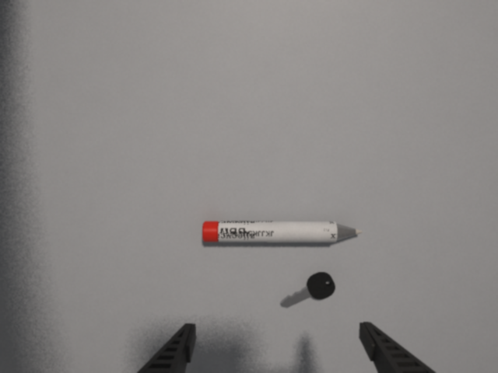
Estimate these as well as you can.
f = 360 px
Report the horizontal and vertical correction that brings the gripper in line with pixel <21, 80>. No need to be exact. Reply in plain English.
The end effector points straight at pixel <21, 80> after shifting 6 inches left and 4 inches up.
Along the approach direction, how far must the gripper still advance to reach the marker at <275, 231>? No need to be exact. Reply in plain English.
The forward offset of the marker at <275, 231> from the gripper's fingertips along the gripper's axis is 3 inches.
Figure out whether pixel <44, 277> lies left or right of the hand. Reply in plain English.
With the gripper as reference, pixel <44, 277> sits to the left.
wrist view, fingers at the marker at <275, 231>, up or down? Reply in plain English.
In the camera picture, the jaws need to travel toward the marker at <275, 231> by going up.
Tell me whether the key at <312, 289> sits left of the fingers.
nope
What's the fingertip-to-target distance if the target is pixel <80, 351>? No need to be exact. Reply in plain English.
The gap from the gripper tips to pixel <80, 351> is around 7 inches.
